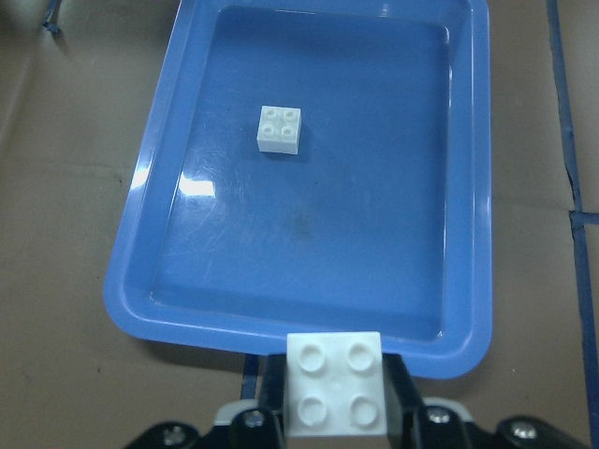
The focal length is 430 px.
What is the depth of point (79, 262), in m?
0.333
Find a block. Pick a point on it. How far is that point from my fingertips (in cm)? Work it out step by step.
Where the fingertips would meet: pixel (334, 384), depth ≈ 16.0 cm
Block: pixel (333, 390), depth ≈ 13.7 cm
Ahead = object depth - fingertip depth = 13.7 - 16.0 = -2.3 cm
Right of the fingertips ≈ -0.2 cm
Down from the fingertips ≈ -0.7 cm
Distance = √(ahead² + right² + down²) = √((-2.3)² + (-0.2)² + (-0.7)²) = 2.4 cm
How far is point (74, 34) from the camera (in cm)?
40.6
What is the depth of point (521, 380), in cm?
29.7
